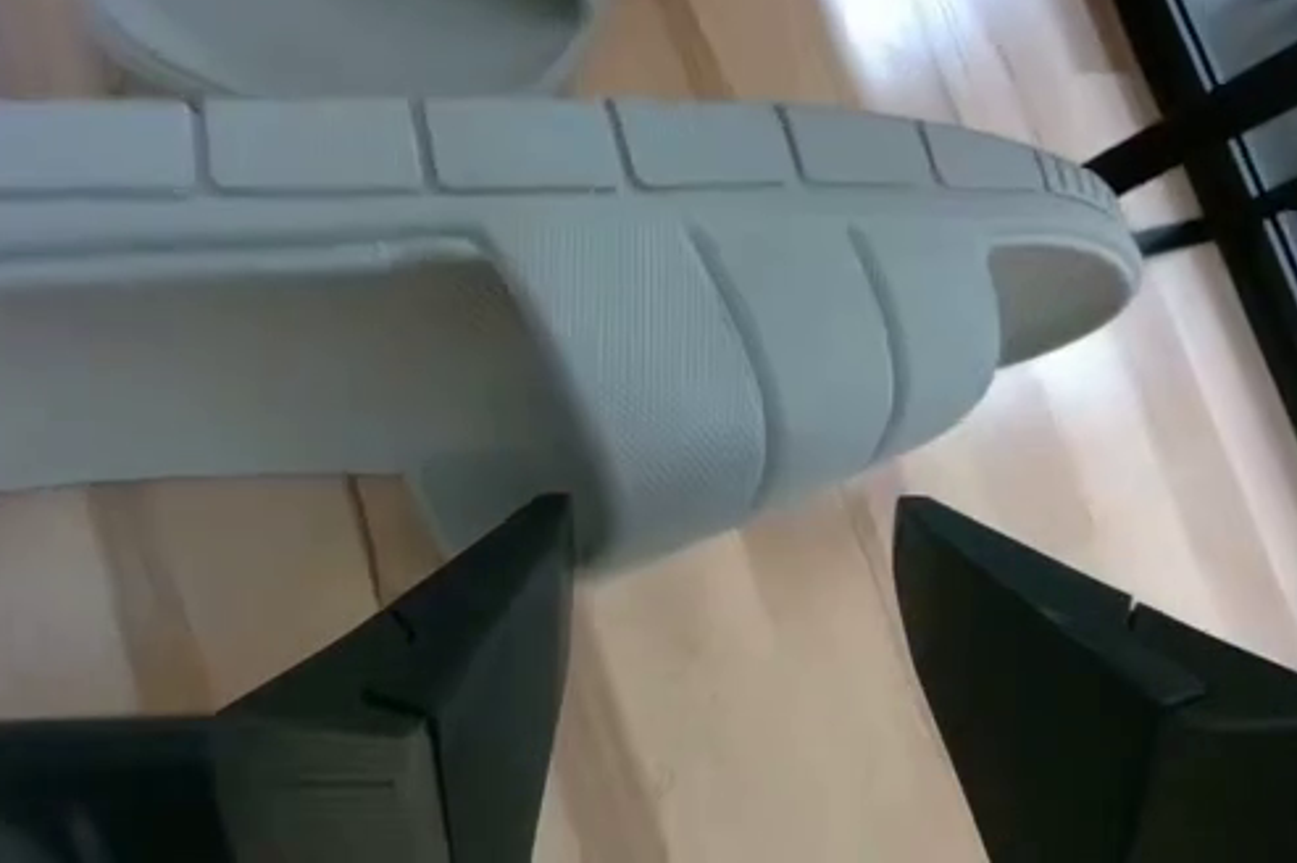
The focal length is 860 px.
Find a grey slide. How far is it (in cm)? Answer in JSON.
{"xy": [248, 6], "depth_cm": 18.3}
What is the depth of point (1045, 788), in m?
0.07
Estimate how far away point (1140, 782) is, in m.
0.06
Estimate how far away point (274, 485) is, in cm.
17.7
